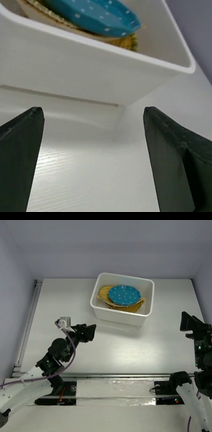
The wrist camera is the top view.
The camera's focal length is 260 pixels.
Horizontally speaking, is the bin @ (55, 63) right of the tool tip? no
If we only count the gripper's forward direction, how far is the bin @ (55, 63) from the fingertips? approximately 15.8 centimetres
